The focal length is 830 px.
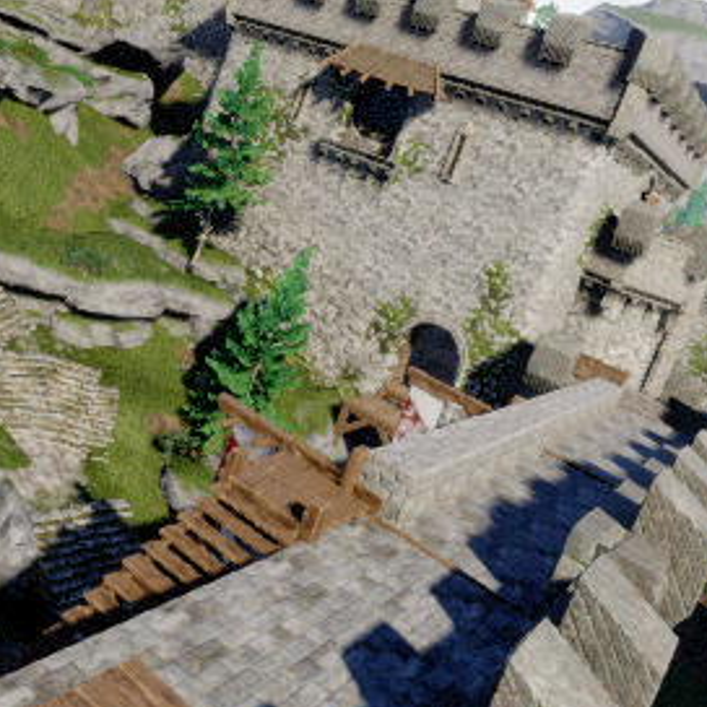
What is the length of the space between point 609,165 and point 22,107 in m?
27.4

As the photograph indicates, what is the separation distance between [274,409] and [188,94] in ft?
99.4

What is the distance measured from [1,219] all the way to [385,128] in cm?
1794

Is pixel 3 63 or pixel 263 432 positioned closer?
pixel 263 432

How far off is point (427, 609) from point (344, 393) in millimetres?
24856

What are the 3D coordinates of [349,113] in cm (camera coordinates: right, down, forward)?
(-20, -1143, 3819)

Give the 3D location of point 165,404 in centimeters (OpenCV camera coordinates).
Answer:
(-738, 181, 3236)

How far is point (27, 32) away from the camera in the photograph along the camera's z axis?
142 feet

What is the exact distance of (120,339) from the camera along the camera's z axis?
33.2 meters

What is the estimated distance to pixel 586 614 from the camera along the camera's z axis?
11.7m

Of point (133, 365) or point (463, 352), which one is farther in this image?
point (463, 352)

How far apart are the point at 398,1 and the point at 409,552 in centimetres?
2851

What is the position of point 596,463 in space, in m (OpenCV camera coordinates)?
(6.73, 2.86, 25.74)

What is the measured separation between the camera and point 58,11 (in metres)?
44.2

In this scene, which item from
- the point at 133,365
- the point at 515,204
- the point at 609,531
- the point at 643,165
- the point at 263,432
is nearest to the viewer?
the point at 609,531

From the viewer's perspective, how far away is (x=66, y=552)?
81.1 ft

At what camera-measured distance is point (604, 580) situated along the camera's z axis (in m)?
12.1

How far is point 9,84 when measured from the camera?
36539mm

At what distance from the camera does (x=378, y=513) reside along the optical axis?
15.9 metres

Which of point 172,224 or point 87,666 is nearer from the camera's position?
point 87,666

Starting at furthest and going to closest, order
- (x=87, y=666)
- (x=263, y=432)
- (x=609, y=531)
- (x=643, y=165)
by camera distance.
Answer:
(x=643, y=165) > (x=263, y=432) > (x=609, y=531) > (x=87, y=666)

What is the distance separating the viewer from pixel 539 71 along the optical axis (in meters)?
33.8

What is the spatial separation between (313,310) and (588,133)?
559 inches
